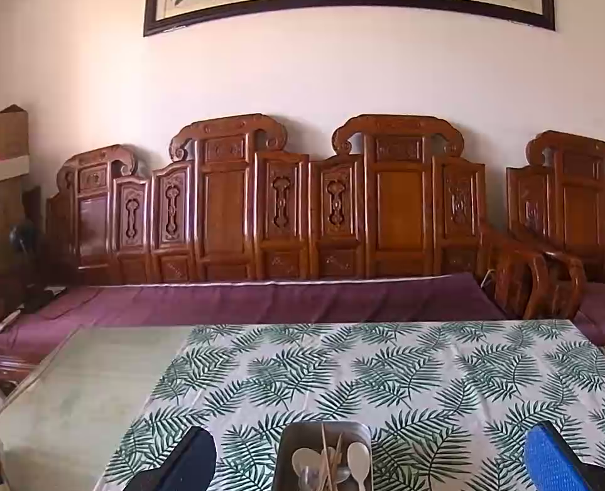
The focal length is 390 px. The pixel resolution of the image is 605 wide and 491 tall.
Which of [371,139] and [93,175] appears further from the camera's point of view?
[93,175]

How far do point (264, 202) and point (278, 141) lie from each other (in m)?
0.25

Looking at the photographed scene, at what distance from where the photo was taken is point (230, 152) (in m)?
1.57

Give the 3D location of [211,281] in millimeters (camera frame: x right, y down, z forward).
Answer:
(-380, 139, 1574)

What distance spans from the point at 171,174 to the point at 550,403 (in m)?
1.59

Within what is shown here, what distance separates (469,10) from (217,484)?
1771 mm

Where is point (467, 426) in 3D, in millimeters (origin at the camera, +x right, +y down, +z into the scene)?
(252, 277, 510)

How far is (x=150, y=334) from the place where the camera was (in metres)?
0.91

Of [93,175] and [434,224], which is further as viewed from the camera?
[93,175]

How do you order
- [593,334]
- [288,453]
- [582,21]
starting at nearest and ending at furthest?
1. [288,453]
2. [593,334]
3. [582,21]

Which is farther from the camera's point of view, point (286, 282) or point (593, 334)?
point (286, 282)

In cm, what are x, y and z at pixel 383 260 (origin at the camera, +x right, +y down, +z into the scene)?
(31.5, 5.5, 148.5)

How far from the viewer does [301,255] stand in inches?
60.36

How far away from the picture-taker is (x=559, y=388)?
560mm

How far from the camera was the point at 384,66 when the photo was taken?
4.739 ft

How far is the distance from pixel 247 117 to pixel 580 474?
161.3cm

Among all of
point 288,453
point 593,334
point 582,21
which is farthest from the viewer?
point 582,21

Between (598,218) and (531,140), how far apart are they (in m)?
0.45

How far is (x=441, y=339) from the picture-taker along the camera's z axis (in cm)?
77.9

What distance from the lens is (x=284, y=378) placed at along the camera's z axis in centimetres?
69.2

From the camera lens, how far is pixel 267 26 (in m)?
1.47

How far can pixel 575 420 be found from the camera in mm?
473

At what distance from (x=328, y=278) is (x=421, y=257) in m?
0.38
